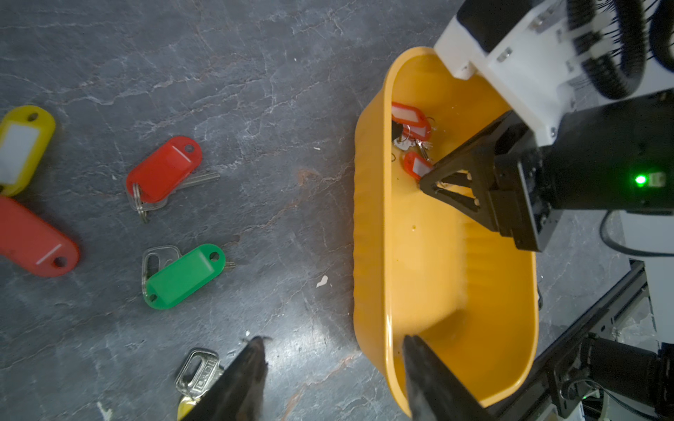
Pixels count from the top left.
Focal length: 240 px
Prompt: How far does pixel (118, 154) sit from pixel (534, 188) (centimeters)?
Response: 25.1

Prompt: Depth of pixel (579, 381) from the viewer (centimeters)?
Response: 32.3

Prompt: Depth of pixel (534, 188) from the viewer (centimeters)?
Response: 13.7

